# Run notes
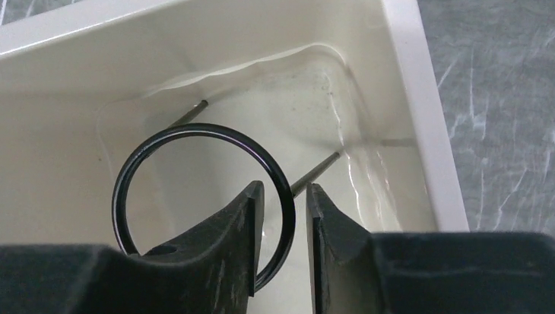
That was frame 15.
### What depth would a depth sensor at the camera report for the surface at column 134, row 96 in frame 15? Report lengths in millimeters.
About 226 mm.

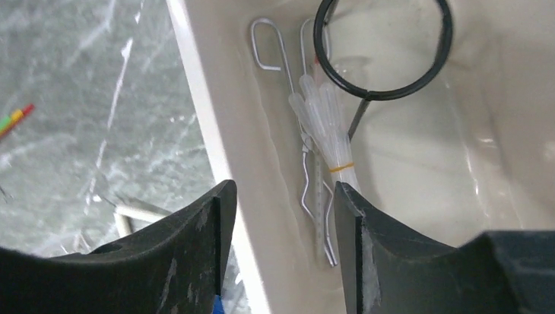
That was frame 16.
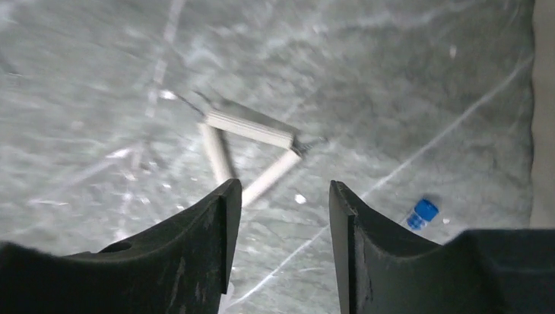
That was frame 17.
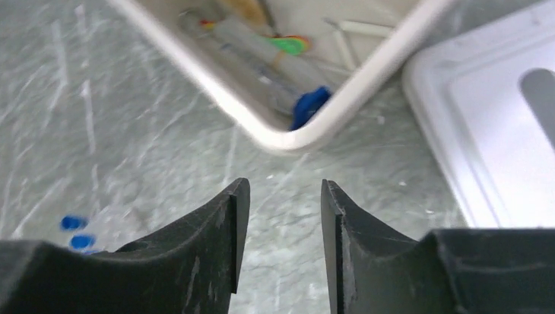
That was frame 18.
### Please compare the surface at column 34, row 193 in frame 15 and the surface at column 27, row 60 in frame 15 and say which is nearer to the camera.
The surface at column 27, row 60 in frame 15.

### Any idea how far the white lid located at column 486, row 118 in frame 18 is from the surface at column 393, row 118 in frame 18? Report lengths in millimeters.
About 85 mm.

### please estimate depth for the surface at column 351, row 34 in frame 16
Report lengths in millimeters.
About 315 mm.

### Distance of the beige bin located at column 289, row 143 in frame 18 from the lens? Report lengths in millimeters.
About 200 mm.

